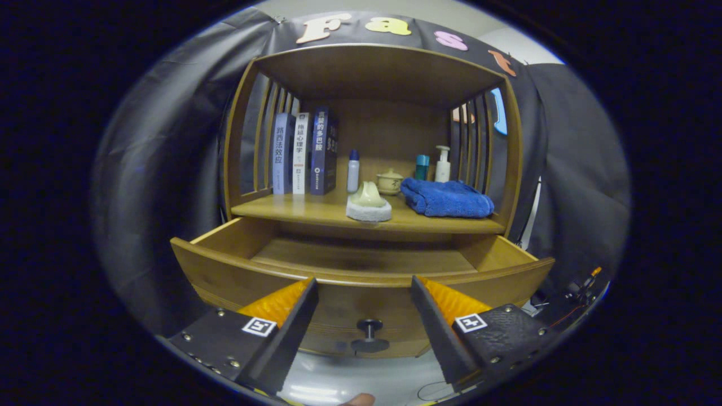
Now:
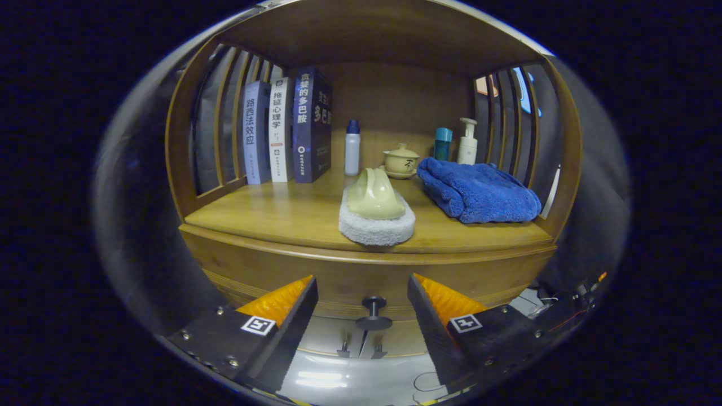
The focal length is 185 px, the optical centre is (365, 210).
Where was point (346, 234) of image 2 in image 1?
[349, 215]
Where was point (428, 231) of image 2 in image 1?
[403, 218]
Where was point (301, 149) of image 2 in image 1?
[317, 169]
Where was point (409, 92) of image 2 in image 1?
[398, 127]
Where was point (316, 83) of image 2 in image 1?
[329, 119]
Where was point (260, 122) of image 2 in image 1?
[286, 146]
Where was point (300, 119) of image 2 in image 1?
[317, 148]
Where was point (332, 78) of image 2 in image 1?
[339, 114]
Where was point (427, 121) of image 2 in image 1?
[412, 150]
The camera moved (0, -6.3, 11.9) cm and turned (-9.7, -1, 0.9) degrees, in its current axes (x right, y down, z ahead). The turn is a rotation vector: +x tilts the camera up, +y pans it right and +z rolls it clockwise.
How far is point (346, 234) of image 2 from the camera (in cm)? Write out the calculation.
Same point in image 1: (349, 215)
Lens distortion: small
Corrected for the turn = (349, 215) rotated by (9.7, 1, -0.9) degrees = (352, 184)
Shift in y = 184 − 234 = -50 px
Pixels from centre = 184 − 210 = -26 px
Depth = (focal length × move down − pixels from centre × move ahead) / shift = (185 × (-6.3) − (-26) × 11.9) / (-50) = (-1165.5 − (-309.4)) / (-50) = -856.1 / (-50) = 17.1 cm
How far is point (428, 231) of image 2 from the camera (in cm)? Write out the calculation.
Same point in image 1: (403, 218)
Lens distortion: small
Corrected for the turn = (403, 218) rotated by (9.7, 1, -0.9) degrees = (407, 186)
Shift in y = 186 − 231 = -45 px
Pixels from centre = 186 − 210 = -24 px
Depth = (focal length × move down − pixels from centre × move ahead) / shift = (185 × (-6.3) − (-24) × 11.9) / (-45) = (-1165.5 − (-285.6)) / (-45) = -879.9 / (-45) = 19.6 cm
